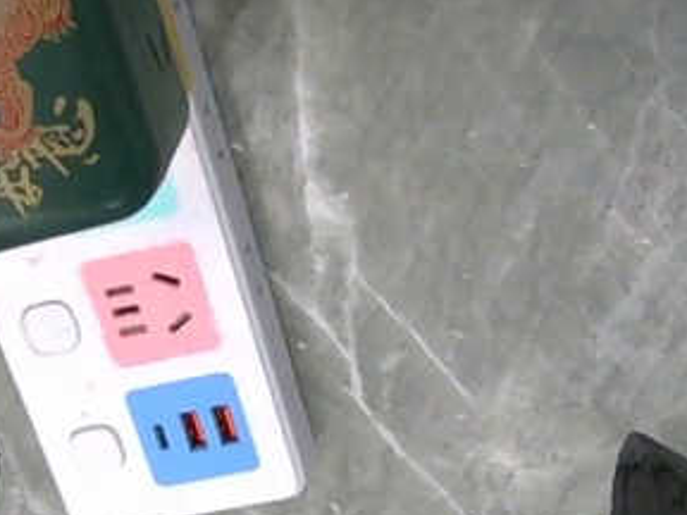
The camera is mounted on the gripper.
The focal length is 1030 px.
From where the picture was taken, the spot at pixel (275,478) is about 32 centimetres away.
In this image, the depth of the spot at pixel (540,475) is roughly 34 centimetres.
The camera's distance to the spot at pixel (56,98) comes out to 16 centimetres.
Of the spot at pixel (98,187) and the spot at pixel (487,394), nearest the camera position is the spot at pixel (98,187).
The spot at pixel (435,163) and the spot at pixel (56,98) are 17 centimetres apart.
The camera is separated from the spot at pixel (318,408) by 34 centimetres.
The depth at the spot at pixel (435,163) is 31 centimetres.
